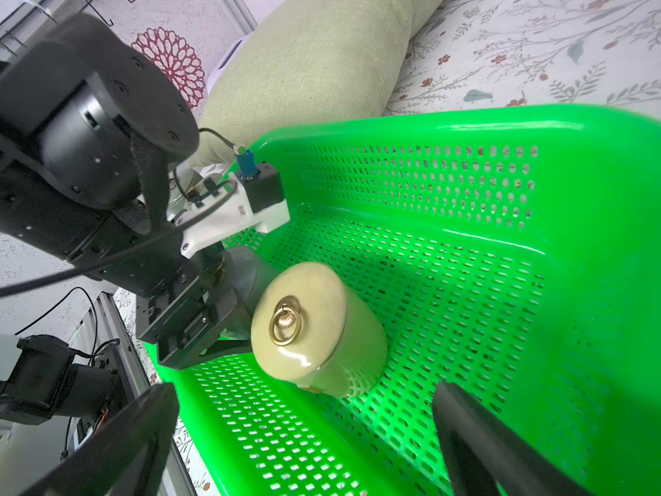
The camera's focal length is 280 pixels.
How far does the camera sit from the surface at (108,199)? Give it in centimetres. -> 13.9
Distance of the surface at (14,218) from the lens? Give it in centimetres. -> 12.4
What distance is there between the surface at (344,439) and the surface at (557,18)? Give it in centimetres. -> 46.6
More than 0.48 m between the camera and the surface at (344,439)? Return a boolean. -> false
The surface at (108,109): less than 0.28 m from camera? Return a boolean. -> true
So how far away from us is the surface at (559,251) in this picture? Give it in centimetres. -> 21.2
